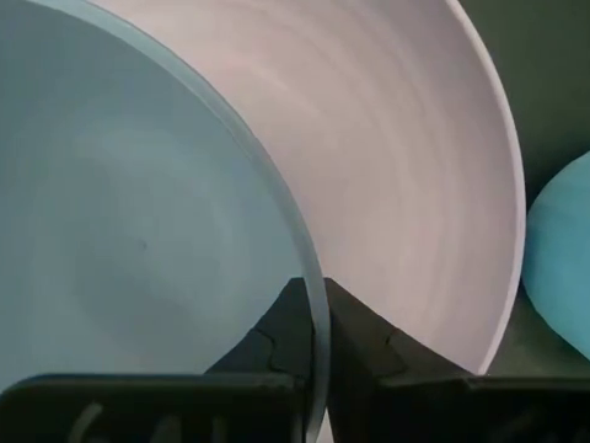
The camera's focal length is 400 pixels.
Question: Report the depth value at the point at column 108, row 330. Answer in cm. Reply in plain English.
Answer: Estimated at 13.9 cm.

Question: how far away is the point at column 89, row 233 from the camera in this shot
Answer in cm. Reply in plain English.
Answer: It's about 13.3 cm away.

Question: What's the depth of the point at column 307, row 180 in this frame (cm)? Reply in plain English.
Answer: I'd say 16.2 cm.

